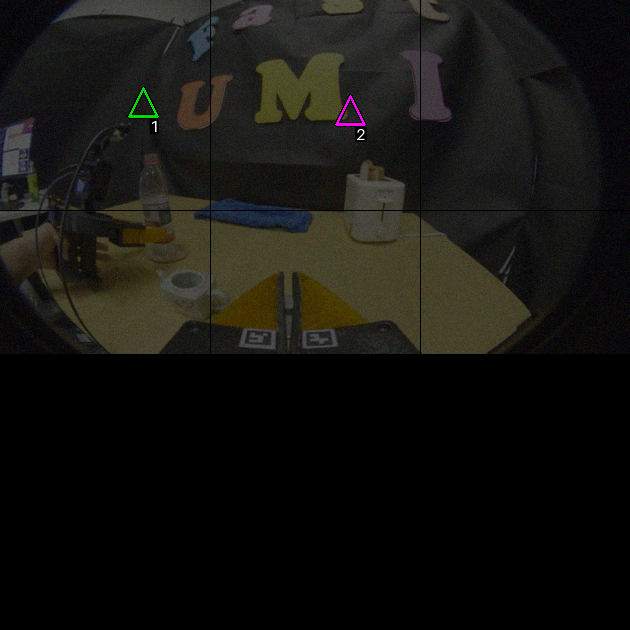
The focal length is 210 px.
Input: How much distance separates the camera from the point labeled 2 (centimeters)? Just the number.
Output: 66.0
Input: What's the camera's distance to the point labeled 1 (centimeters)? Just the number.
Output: 84.1
